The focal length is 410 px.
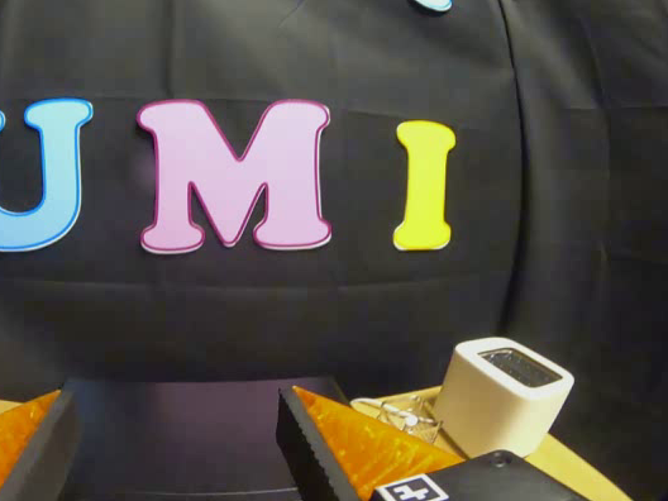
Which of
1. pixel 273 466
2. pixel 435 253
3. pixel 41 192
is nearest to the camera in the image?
pixel 273 466

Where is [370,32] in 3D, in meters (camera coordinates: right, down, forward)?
(0.123, -0.536, 0.807)

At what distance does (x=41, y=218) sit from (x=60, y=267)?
11.0 cm

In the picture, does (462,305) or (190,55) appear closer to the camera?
(190,55)

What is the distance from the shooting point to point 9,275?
0.58 metres

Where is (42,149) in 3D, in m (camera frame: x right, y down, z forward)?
(-0.500, -0.207, 0.576)

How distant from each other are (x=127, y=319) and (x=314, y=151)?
1.651ft

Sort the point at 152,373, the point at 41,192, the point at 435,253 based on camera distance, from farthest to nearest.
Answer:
the point at 435,253 → the point at 152,373 → the point at 41,192

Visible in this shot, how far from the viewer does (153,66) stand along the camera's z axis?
2.095 ft

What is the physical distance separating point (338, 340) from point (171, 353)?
1.088 ft

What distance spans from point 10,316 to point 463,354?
2.616ft

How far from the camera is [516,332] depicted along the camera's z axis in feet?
3.41

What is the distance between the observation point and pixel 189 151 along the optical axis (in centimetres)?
68.0

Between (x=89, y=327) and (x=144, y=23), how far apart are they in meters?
0.68

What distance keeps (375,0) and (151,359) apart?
1018mm

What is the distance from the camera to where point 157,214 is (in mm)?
672

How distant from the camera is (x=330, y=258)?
806mm

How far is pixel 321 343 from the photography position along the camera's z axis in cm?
82.0

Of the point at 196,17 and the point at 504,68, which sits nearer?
the point at 196,17

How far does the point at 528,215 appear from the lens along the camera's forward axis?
1.01 metres

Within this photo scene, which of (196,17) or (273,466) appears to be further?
(196,17)

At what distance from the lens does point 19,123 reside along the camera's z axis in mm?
550

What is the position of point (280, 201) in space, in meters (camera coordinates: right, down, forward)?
(-0.097, -0.102, 0.754)
